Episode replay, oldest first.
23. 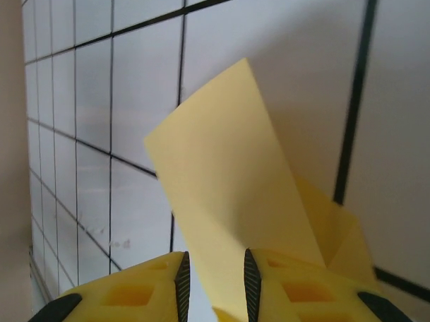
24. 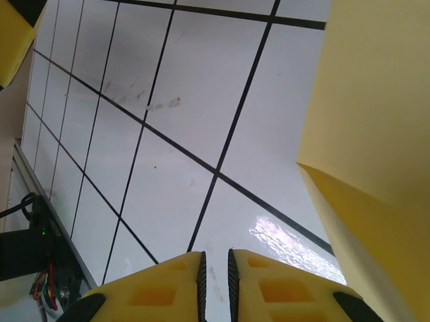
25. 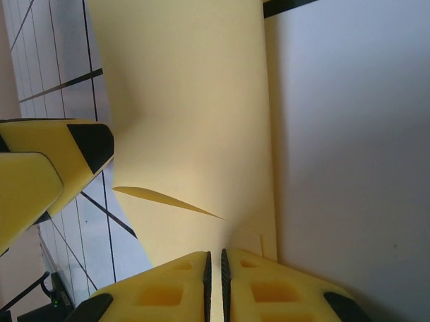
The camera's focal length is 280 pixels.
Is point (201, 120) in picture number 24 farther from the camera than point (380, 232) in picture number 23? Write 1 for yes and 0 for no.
1

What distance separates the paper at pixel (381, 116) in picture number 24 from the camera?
124 millimetres

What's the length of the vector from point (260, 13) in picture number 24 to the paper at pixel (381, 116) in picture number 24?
94 millimetres

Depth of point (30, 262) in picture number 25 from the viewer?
671 millimetres

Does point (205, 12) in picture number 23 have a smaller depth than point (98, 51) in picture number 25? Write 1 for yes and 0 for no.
1

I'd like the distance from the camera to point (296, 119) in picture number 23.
109 millimetres

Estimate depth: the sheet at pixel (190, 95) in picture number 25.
99 millimetres

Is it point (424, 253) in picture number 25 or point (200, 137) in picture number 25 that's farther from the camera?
Point (200, 137) in picture number 25

